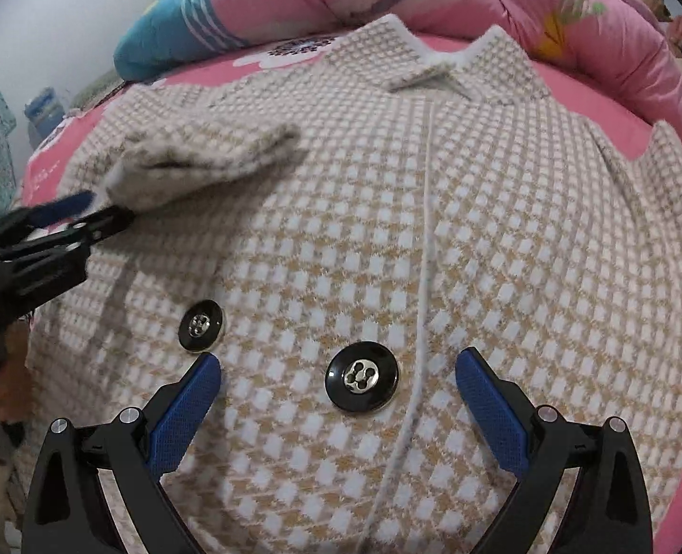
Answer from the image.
What's the length of the vector from the black button at (362, 377) to the point at (497, 243)?

0.09 m.

What's the depth of the point at (483, 168) in this frame?

0.14 m.

How far into the scene is the point at (207, 304), counting from the camera?

0.12 m.

